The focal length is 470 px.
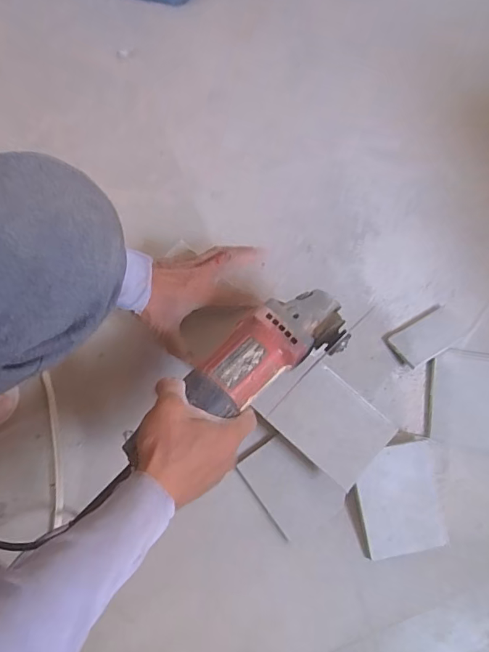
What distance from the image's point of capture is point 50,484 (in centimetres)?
53.1

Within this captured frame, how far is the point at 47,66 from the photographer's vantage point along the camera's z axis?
2.400 ft

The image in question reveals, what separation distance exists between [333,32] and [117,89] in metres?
0.357

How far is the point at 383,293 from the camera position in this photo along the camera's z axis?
63.8 cm

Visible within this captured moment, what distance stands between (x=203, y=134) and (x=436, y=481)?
1.905ft

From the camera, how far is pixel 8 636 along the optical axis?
246 mm

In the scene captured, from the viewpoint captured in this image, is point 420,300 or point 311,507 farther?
point 420,300

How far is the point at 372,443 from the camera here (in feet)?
1.680

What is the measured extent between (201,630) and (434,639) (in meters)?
0.256

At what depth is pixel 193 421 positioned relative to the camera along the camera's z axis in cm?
38.2

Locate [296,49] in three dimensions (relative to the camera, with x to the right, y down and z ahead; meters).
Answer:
(0.082, -0.438, 0.783)

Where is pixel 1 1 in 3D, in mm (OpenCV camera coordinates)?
(-381, -505, 756)

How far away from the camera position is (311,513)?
53.1cm

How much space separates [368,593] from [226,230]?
487 millimetres

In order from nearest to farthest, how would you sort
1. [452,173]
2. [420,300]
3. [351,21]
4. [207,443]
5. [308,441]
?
[207,443] → [308,441] → [420,300] → [452,173] → [351,21]

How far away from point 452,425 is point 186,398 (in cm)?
35.5

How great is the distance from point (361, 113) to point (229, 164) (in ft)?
0.716

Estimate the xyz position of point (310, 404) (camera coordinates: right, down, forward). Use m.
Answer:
(0.075, 0.090, 0.531)

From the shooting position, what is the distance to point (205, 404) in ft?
1.326

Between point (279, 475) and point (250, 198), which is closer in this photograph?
point (279, 475)

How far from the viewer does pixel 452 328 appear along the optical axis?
617 millimetres

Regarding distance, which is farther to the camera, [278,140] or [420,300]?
[278,140]

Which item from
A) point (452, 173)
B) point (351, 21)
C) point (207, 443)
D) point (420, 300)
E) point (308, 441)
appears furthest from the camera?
point (351, 21)
